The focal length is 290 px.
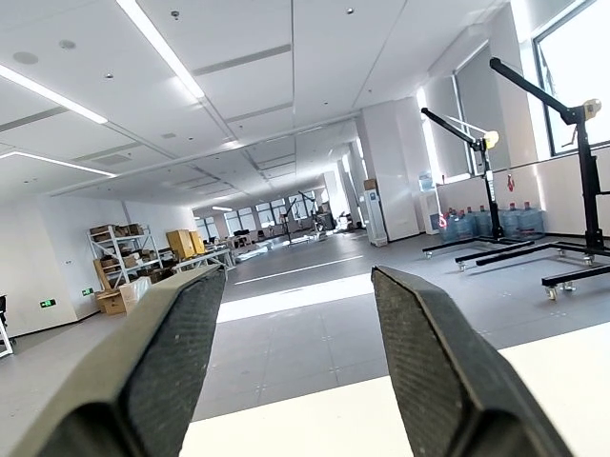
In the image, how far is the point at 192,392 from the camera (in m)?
0.076

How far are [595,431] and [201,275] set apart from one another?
41.1cm

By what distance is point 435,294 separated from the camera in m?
0.071

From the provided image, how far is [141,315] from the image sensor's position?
64 millimetres

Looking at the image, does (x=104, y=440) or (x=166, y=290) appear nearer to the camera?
(x=104, y=440)

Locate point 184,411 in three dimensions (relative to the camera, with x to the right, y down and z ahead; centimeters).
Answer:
(-3.0, 4.0, 7.2)

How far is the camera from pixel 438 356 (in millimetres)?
59

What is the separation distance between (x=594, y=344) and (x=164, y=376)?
1.859 ft

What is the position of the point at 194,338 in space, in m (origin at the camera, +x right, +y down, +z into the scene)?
(-0.029, 0.024, 0.078)

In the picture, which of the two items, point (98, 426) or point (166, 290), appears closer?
point (98, 426)

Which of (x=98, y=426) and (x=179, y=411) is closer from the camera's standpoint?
(x=98, y=426)

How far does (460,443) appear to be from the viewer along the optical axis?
53mm

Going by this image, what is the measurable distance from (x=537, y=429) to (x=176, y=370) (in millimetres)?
70

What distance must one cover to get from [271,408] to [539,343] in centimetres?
42.3

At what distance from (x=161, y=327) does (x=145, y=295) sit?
0.040 feet

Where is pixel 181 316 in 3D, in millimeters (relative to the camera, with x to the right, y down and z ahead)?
(-30, 16, 70)

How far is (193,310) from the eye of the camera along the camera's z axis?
0.077 meters

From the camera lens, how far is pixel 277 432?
0.394 meters

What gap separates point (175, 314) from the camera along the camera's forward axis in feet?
0.221

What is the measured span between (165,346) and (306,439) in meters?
0.380

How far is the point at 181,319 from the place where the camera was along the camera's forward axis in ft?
0.230
